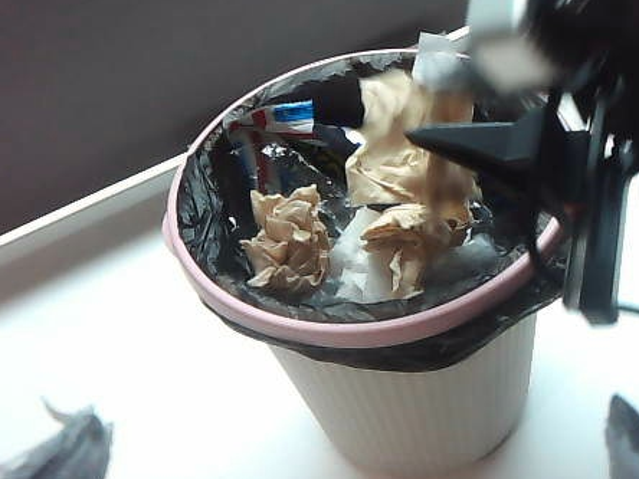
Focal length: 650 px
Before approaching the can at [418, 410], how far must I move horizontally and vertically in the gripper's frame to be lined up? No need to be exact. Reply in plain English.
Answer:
The alignment correction needed for the can at [418, 410] in the gripper's own frame is 1 cm to the right and 26 cm down.
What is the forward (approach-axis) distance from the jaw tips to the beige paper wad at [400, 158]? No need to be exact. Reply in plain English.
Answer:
The remaining forward travel before the fingers are even with the beige paper wad at [400, 158] is 27 cm.
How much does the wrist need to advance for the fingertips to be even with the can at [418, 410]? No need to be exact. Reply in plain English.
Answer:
Counting only the direction the gripper points, the can at [418, 410] is ahead of the jaw tips by 23 cm.
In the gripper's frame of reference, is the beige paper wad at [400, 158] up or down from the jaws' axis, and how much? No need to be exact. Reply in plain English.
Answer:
The gripper's vertical error to the beige paper wad at [400, 158], expressed in its own frame, is 10 cm down.
